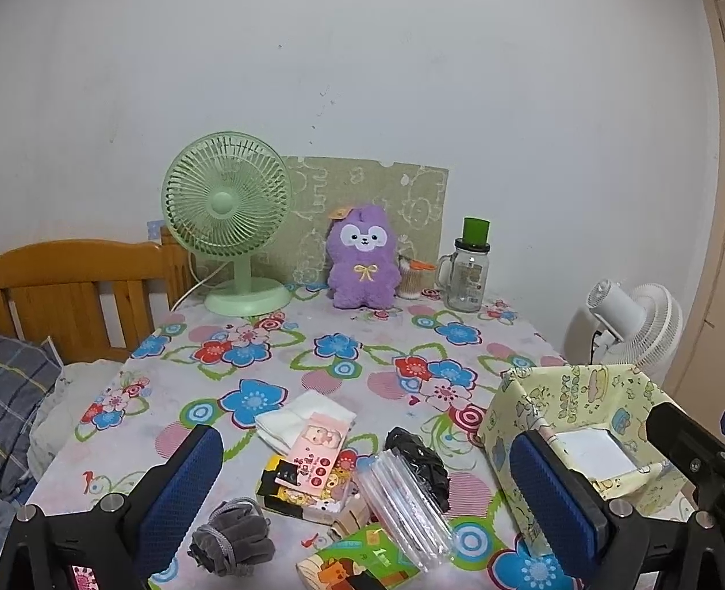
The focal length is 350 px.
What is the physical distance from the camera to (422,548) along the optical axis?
0.204 metres

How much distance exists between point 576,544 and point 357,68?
31.60 inches

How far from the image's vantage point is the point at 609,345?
0.751 metres

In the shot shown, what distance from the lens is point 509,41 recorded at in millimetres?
630

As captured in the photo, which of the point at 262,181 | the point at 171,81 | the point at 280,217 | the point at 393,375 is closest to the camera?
the point at 393,375

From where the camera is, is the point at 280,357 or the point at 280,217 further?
the point at 280,217

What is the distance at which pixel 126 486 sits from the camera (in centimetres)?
24.3

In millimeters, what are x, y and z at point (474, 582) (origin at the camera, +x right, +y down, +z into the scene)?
(85, 213, 191)

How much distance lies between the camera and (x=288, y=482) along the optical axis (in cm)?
25.2

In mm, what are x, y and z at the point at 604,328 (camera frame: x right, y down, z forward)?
(625, 74, 760)

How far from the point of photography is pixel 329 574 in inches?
7.06

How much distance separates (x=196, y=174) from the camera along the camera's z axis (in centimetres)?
48.6

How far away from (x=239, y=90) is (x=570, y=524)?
0.822 m

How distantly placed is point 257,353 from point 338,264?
255mm

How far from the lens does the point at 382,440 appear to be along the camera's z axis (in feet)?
1.137

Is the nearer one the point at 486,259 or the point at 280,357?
the point at 280,357

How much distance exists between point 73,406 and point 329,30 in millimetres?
877

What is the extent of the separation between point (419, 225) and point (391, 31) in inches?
18.03

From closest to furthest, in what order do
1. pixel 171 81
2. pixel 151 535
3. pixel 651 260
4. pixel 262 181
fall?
pixel 151 535, pixel 262 181, pixel 171 81, pixel 651 260

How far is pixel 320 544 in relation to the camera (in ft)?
0.740

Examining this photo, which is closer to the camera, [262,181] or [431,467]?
[431,467]

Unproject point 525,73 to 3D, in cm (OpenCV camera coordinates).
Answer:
(38.2, -53.7, 66.0)

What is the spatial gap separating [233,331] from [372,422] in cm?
30.2
